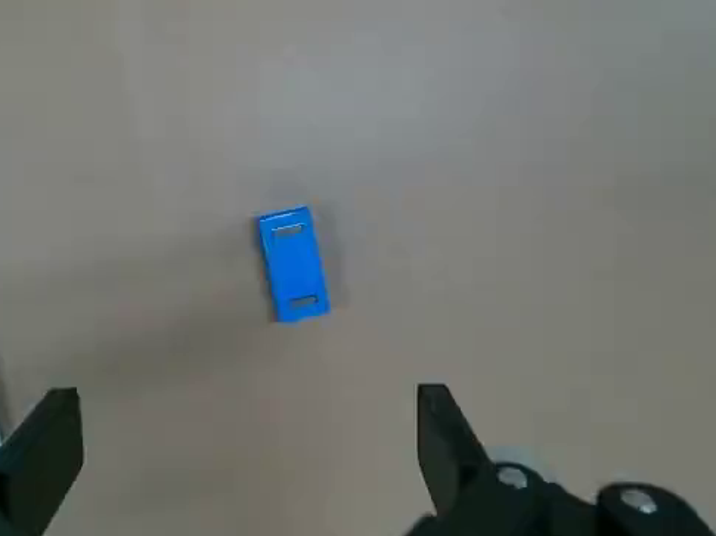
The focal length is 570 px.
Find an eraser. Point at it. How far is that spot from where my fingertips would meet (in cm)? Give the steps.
Where the fingertips would meet: pixel (254, 389), depth ≈ 15.6 cm
Eraser: pixel (294, 263), depth ≈ 55.9 cm
Forward = object depth − fingertip depth = 55.9 − 15.6 = 40.3 cm
Right of the fingertips ≈ 1.7 cm
Down from the fingertips ≈ 1.9 cm
Total distance = √(forward² + right² + down²) = √(40.3² + 1.7² + 1.9²) = 40.4 cm
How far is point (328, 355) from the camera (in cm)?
59.6
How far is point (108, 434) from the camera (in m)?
0.59
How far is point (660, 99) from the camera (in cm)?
59.3
